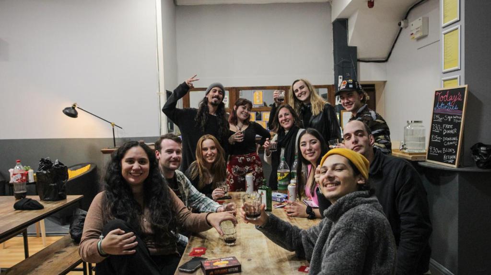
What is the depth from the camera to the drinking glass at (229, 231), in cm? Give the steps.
Opposite edges: (227, 220), (231, 245)
Actual span parallel to the image plane ~ 13.2 cm
Span in the image = sqrt((231 - 227)**2 + (245 - 220)**2) = 25 px
Focal length ~ 340 px
Distance = focal length * actual span / span in the image = 340 * 13.2 / 25 = 179.5 cm
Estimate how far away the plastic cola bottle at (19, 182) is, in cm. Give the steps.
Opposite edges: (19, 159), (19, 199)
Actual span parallel to the image plane ~ 35.6 cm
Span in the image = 199 - 159 = 40 px
Distance = focal length * actual span / span in the image = 340 * 35.6 / 40 = 302.6 cm
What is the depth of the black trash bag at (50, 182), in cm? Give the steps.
Opposite edges: (49, 158), (49, 201)
Actual span parallel to the image plane ~ 37.6 cm
Span in the image = 201 - 158 = 43 px
Distance = focal length * actual span / span in the image = 340 * 37.6 / 43 = 297.3 cm
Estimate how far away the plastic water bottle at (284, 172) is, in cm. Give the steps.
Opposite edges: (282, 157), (282, 191)
Actual span parallel to the image plane ~ 27.0 cm
Span in the image = 191 - 157 = 34 px
Distance = focal length * actual span / span in the image = 340 * 27.0 / 34 = 270.0 cm
